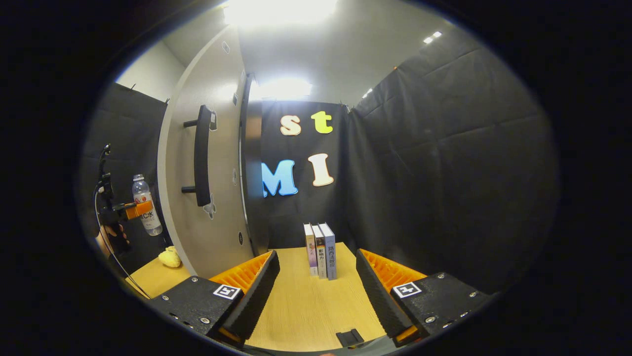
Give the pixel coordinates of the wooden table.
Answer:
[306,306]

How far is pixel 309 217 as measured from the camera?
3.084 ft

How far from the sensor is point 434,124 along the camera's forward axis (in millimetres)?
441

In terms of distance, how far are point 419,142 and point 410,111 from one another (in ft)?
0.553

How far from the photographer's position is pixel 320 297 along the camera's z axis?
0.344 m

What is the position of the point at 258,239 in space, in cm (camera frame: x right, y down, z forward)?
(-18.8, 21.6, 46.3)

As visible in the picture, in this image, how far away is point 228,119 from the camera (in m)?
0.300

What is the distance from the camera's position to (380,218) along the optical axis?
0.771 m

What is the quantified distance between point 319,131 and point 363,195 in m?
0.580

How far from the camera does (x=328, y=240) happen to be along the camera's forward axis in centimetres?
41.7

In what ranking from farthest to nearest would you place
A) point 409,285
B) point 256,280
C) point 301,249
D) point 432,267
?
1. point 301,249
2. point 432,267
3. point 256,280
4. point 409,285

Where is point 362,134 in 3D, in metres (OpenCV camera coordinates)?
(0.296, -0.346, 0.949)

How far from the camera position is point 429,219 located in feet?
1.588

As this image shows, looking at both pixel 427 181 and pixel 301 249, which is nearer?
pixel 427 181

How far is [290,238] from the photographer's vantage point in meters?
0.903

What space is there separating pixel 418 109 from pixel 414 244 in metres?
0.655

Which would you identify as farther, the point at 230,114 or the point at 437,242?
the point at 437,242

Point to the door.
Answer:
(217, 163)

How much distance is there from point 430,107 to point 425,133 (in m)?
0.131
